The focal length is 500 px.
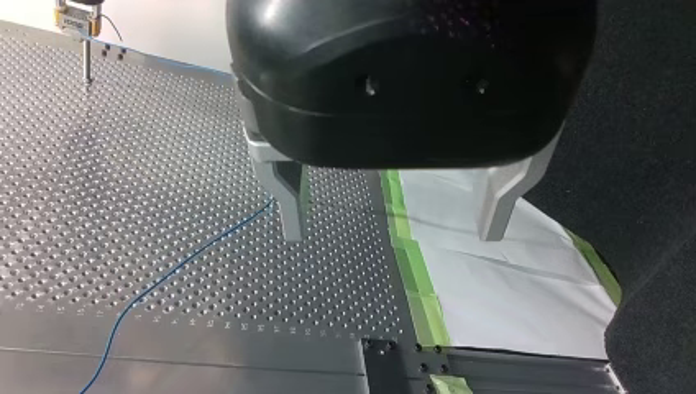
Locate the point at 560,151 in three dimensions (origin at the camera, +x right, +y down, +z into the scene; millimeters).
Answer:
(427, -126, 1033)

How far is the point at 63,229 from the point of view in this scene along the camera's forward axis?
633 millimetres

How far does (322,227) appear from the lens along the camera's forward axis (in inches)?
31.35

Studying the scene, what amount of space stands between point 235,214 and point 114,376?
0.301 m

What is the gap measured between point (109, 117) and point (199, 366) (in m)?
0.497

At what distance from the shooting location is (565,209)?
1.054 metres

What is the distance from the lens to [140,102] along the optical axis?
2.948 feet

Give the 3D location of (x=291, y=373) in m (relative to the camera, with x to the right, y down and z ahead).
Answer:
(-0.072, 0.187, 0.580)

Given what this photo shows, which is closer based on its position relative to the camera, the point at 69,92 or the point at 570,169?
the point at 69,92

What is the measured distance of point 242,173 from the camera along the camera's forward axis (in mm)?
836

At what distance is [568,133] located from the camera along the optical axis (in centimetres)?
101.3

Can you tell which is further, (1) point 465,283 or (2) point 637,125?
(2) point 637,125

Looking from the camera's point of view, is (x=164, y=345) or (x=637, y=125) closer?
(x=164, y=345)

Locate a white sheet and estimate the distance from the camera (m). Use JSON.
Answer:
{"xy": [508, 288], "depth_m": 0.839}

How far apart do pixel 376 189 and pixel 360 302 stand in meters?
0.288

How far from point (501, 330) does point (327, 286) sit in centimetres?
27.4

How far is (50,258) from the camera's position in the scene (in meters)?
0.593

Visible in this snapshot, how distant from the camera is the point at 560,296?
870 mm
